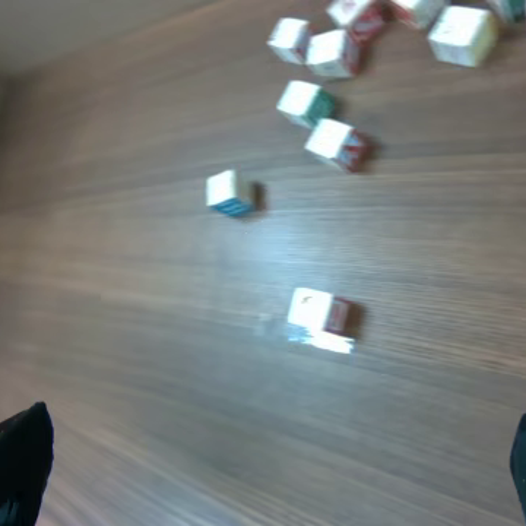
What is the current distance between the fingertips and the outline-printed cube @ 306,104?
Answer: 36.2cm from the fingertips.
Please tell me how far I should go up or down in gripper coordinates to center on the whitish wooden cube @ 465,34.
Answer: The gripper should go 8.0cm up.
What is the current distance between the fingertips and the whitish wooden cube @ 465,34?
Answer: 34.7cm from the fingertips.
